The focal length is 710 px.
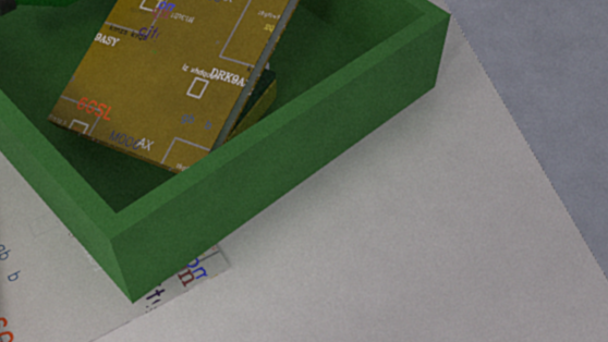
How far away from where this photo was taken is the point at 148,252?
0.43m

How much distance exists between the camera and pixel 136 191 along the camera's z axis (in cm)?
51.2

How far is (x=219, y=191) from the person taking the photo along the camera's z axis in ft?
1.48

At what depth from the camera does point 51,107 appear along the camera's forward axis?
0.56 m

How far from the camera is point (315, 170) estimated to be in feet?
1.73

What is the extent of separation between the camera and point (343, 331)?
1.478 ft

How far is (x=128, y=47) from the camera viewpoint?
528 mm

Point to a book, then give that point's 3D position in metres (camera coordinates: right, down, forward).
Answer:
(190, 41), at (-0.082, -0.093, 0.514)

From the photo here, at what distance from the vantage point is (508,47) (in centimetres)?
153.9
